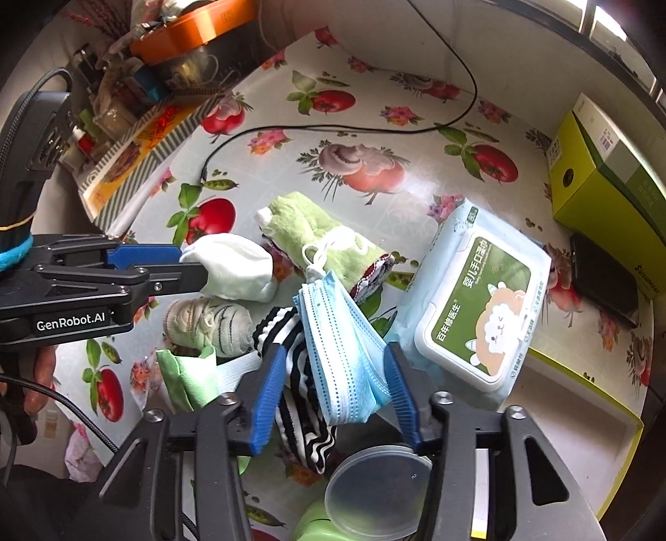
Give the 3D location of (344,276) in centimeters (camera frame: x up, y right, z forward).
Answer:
(0.5, 0.9, 18.4)

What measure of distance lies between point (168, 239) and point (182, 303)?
0.404ft

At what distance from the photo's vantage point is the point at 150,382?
168 millimetres

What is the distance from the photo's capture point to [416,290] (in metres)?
0.158

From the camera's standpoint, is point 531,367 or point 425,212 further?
point 425,212

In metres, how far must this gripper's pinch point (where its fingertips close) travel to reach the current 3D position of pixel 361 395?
0.027

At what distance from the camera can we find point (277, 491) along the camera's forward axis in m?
0.161

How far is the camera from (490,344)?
12.3cm

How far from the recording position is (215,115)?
286 mm

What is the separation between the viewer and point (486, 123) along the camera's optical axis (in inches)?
11.01

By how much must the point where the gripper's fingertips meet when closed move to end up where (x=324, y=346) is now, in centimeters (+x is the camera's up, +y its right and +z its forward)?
(0.5, -0.5, -0.7)

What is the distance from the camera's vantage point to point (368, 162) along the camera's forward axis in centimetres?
26.2

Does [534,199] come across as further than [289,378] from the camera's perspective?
Yes

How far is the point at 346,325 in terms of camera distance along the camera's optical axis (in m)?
0.132

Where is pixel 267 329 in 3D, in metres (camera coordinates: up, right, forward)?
(-0.028, -0.039, 0.147)

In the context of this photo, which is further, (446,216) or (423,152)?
(423,152)

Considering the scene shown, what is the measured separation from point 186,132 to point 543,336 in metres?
0.574

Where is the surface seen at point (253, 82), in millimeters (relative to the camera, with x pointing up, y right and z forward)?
(305, -120, 288)

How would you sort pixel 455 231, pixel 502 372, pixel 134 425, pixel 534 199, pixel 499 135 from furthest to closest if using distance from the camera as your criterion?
pixel 499 135
pixel 534 199
pixel 134 425
pixel 455 231
pixel 502 372

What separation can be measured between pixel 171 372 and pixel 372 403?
0.415ft

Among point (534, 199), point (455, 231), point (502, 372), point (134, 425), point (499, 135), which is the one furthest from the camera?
point (499, 135)

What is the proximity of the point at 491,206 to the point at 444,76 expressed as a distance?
0.880 feet

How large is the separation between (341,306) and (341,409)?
0.181 feet

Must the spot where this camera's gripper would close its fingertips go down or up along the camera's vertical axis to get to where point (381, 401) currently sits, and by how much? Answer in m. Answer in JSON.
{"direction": "down", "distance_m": 0.024}

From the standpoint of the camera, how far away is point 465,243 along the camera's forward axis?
0.151 metres

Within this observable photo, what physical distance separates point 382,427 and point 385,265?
12.7 cm

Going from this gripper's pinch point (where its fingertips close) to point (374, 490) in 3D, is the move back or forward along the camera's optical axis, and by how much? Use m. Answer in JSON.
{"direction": "back", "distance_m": 0.018}
